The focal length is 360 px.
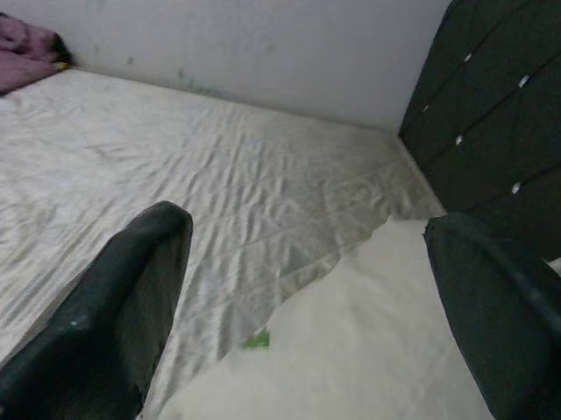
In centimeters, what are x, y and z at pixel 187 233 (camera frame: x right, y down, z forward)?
(-2.5, 0.7, 9.7)

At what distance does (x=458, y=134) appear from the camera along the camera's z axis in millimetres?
884

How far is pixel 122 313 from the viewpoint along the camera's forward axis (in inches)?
2.40

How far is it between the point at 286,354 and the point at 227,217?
1.308ft

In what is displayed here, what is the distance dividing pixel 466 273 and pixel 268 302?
1.636ft

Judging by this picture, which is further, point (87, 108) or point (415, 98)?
point (415, 98)

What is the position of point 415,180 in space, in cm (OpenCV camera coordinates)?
(38.3, -7.2, 100.7)

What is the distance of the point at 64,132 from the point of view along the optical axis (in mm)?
876

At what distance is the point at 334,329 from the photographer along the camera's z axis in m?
0.38

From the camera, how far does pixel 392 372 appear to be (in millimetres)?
331

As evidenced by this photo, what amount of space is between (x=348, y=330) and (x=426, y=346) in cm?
7.7

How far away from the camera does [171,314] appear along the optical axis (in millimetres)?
89

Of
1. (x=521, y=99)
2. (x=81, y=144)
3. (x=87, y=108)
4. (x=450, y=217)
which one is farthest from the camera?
(x=87, y=108)

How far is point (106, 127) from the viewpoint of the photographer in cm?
93.5

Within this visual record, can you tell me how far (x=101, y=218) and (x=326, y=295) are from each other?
442 millimetres

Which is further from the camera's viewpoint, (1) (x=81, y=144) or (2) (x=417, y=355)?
(1) (x=81, y=144)

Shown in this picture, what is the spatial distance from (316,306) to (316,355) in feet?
0.24

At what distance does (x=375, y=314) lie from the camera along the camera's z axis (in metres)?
0.39

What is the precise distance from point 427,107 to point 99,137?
0.92m

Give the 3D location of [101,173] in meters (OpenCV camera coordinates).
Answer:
(-0.377, -0.069, 0.762)

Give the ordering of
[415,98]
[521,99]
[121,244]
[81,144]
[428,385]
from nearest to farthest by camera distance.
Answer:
[121,244]
[428,385]
[521,99]
[81,144]
[415,98]

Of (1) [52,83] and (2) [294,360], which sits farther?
(1) [52,83]

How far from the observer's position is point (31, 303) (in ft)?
1.58
